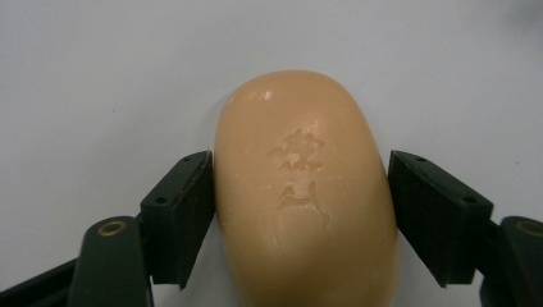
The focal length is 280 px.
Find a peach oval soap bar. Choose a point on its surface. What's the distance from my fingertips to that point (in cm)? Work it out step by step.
Where the fingertips would meet: at (295, 172), depth ≈ 11.4 cm
Peach oval soap bar: at (306, 211), depth ≈ 7.4 cm
Forward = object depth - fingertip depth = 7.4 - 11.4 = -4.0 cm
Right of the fingertips ≈ 0.0 cm
Down from the fingertips ≈ 0.8 cm
Straight-line distance = √(forward² + right² + down²) = √((-4.0)² + 0.0² + 0.8²) = 4.1 cm
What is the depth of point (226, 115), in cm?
9.2
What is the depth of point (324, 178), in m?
0.077
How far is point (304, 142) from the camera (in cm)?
8.1
